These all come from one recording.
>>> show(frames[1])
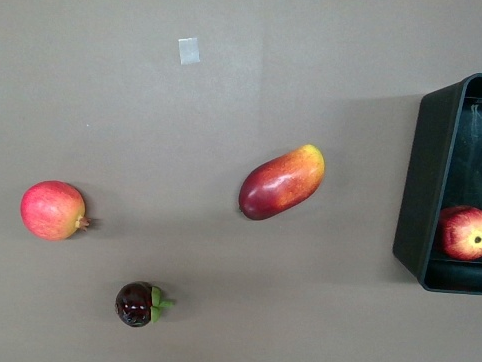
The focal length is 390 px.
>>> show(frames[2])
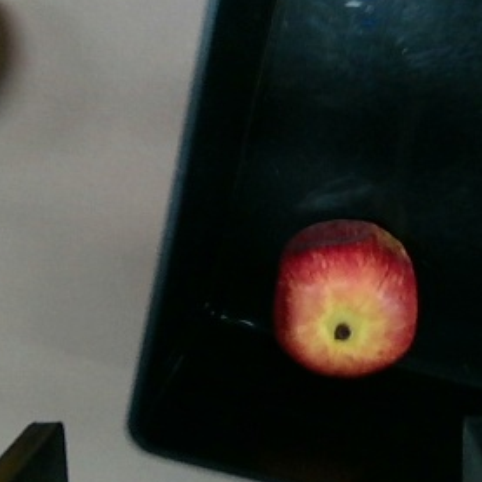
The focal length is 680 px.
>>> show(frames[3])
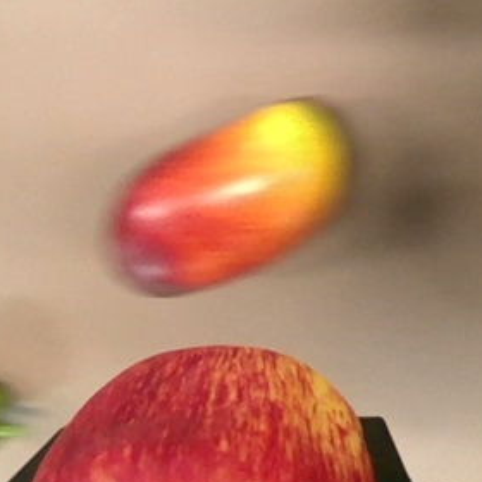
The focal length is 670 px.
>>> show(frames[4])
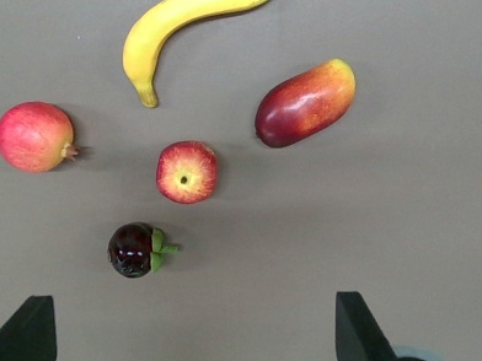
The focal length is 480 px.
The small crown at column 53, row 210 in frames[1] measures 78 millimeters across.
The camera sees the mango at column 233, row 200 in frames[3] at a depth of 274 millimeters.
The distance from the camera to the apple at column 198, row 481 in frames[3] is 100 millimeters.
